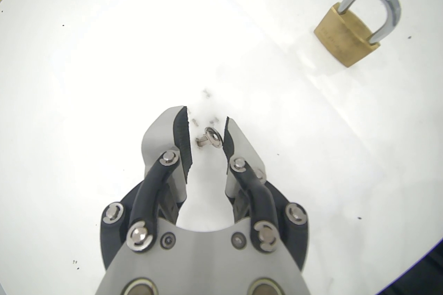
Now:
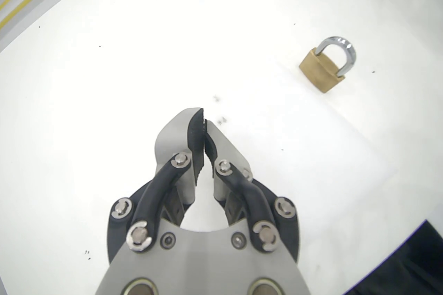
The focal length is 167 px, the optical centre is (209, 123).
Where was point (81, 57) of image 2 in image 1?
[45, 41]
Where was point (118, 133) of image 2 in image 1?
[92, 131]
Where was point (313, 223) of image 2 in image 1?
[327, 232]
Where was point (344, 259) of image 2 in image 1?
[361, 270]
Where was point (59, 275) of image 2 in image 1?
[53, 280]
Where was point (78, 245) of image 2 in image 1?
[66, 253]
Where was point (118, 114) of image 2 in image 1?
[89, 108]
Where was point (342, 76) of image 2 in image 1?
[376, 44]
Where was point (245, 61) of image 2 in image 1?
[242, 29]
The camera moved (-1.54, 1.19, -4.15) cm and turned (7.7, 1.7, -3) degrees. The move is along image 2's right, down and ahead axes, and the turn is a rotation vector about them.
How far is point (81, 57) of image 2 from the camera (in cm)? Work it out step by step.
Same point in image 1: (45, 41)
Lens distortion: too large to triangulate
Depth ≈ 24.8 cm
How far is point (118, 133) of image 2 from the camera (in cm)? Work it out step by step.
Same point in image 1: (92, 131)
Lens distortion: small
Corrected for the turn = (92, 131) rotated by (-7.7, -1.7, 3) degrees = (82, 148)
Shift in x = 82 − 118 = -36 px
Pixels from centre = 82 − 209 = -127 px
Depth = (focal length × move right − pixels from centre × move ahead) / shift = (167 × (-1.54) − (-127) × (-4.15)) / (-36) = (-257.18 − 527.05) / (-36) = -784.23 / (-36) = 21.8 cm
